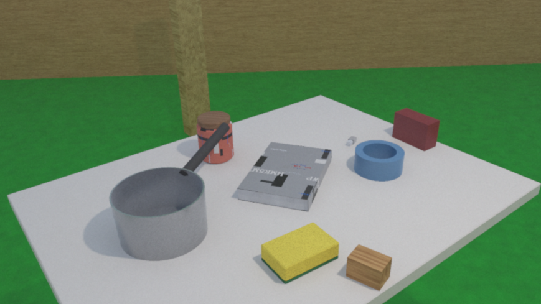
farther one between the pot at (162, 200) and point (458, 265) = point (458, 265)
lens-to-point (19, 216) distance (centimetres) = 95.5
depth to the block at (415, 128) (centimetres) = 116.3
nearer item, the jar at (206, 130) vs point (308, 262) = point (308, 262)
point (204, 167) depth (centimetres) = 111.5
